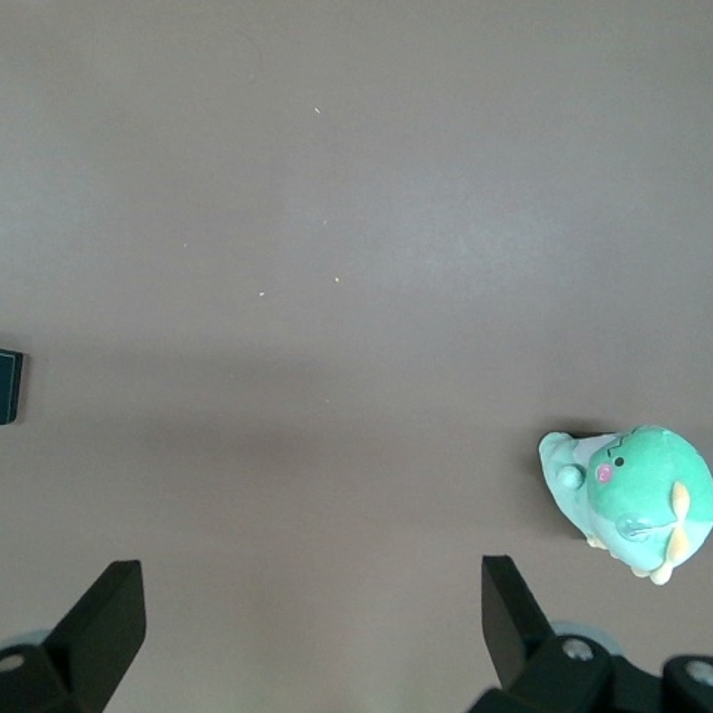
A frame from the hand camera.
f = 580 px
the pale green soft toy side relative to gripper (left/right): Right
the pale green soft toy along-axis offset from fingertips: 30.1cm
